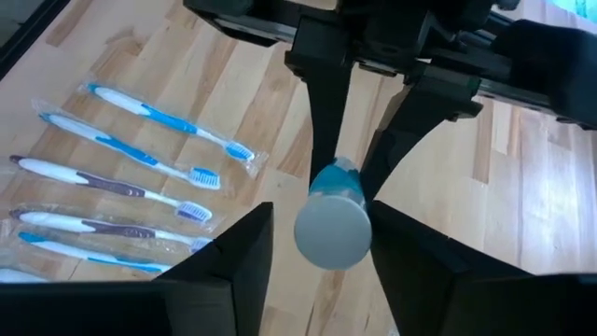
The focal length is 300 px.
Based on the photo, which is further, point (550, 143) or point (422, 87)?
point (550, 143)

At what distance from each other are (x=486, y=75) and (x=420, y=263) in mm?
115

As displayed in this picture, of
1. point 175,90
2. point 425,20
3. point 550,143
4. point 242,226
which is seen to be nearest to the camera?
point 242,226

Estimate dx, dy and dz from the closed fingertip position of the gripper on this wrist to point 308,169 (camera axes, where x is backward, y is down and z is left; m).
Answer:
(-0.225, -0.014, -0.002)

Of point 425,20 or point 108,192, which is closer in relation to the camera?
point 425,20

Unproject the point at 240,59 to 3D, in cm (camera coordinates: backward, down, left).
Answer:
(-36.0, -12.6, 6.7)

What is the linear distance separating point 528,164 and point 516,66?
0.334 metres

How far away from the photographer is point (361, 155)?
0.353 m

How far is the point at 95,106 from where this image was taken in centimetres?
30.5

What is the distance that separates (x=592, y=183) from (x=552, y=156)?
0.065 meters

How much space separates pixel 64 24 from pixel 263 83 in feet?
0.732

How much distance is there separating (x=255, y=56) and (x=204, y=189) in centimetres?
17.3

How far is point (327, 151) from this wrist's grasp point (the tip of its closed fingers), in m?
0.051

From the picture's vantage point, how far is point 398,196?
0.346 metres

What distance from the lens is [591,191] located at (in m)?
0.406

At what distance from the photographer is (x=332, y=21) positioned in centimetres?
13.5

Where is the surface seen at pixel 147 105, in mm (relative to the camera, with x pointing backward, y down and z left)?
(-314, -62, 155)

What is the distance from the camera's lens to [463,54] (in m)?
0.141

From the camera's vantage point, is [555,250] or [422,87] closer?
[422,87]

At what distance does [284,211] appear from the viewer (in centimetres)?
31.3

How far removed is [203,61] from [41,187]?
20.2 cm

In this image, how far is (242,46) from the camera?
0.367 metres

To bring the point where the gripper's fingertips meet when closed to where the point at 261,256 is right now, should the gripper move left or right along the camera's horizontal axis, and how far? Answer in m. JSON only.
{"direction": "left", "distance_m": 0.020}

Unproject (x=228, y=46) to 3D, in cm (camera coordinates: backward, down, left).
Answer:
(-36.3, -14.3, 8.2)

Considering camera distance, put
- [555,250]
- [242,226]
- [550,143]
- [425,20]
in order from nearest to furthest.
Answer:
[242,226] < [425,20] < [555,250] < [550,143]

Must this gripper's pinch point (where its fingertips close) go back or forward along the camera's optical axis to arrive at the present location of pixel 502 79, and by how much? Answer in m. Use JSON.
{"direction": "forward", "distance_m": 0.034}

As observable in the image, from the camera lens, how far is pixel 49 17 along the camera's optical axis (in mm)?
327
